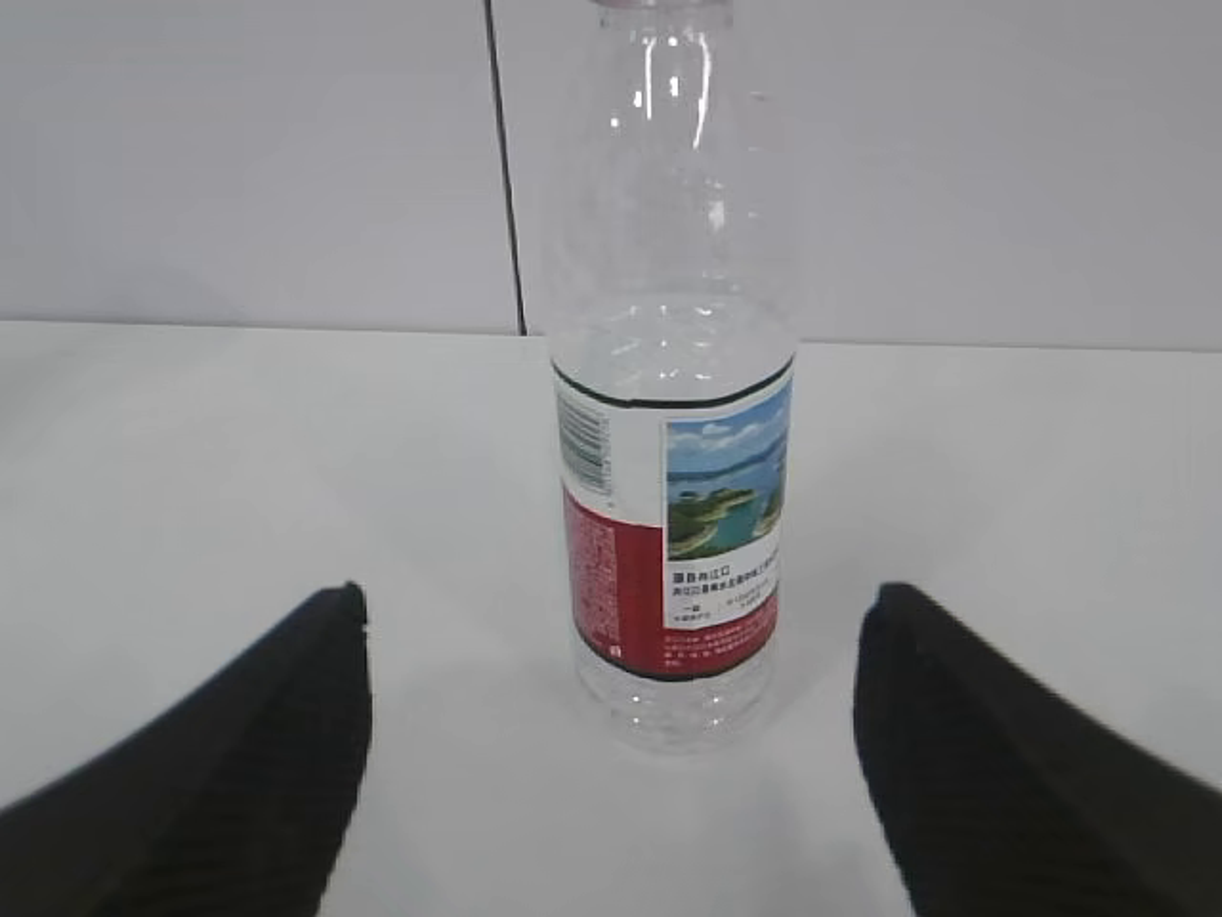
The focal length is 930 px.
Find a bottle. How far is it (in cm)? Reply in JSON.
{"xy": [669, 329], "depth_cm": 21.2}
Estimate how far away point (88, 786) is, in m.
0.073
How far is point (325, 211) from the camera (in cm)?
49.8
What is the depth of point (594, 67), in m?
0.441
